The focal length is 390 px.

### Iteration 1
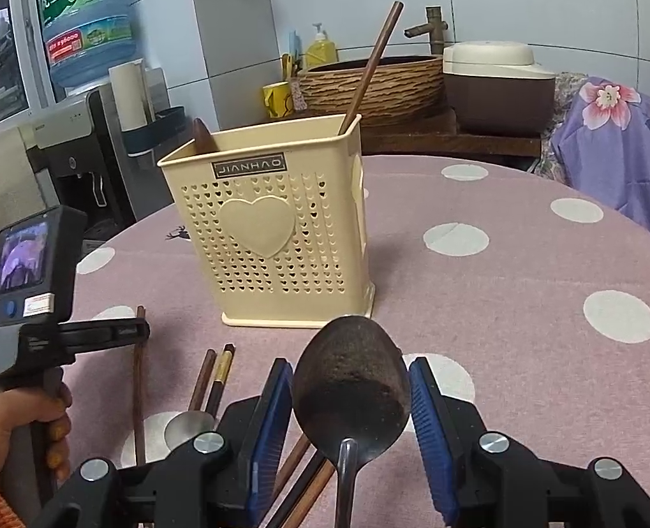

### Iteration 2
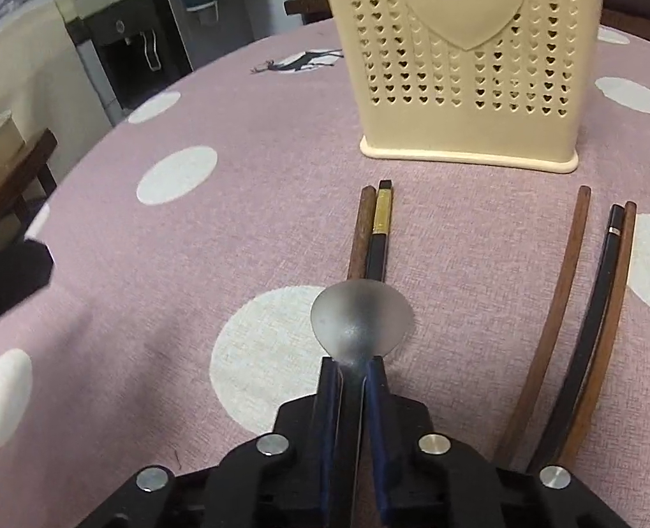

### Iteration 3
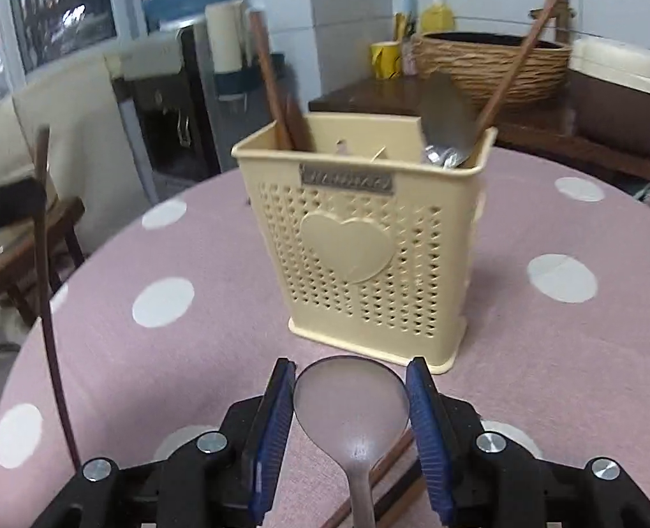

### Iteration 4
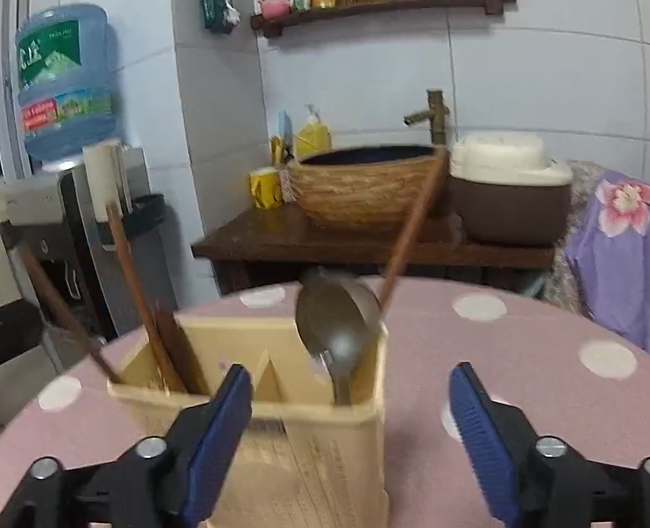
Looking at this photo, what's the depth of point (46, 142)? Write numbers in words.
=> seventy-three centimetres
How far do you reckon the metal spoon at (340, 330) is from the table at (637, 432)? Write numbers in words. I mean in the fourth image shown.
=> thirty centimetres
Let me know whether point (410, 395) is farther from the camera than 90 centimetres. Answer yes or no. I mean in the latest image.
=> no
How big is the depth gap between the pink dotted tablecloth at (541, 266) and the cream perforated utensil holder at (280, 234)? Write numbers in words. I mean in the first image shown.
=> six centimetres
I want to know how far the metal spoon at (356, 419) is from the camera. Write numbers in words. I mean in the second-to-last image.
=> eleven centimetres
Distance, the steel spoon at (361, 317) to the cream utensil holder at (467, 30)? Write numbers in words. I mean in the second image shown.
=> fourteen centimetres
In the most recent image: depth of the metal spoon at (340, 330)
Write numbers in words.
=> nineteen centimetres
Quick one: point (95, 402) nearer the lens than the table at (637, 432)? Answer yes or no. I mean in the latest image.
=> no
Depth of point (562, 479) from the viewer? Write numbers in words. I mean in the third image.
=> six centimetres
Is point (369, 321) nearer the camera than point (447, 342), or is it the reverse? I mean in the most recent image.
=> point (369, 321)
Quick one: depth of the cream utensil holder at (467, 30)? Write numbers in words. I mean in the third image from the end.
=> fifteen centimetres
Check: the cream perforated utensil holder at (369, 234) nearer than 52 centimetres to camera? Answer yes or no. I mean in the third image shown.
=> yes
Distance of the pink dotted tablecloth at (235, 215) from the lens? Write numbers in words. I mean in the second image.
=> twenty-two centimetres
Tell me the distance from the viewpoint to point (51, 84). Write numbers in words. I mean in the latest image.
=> sixty-seven centimetres
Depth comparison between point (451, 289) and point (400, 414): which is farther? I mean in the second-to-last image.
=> point (451, 289)
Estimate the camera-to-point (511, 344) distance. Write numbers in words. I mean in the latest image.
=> forty centimetres
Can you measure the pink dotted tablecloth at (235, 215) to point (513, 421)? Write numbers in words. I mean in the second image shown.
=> eighteen centimetres
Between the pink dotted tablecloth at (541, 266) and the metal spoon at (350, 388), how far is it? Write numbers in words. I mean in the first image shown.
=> thirty centimetres
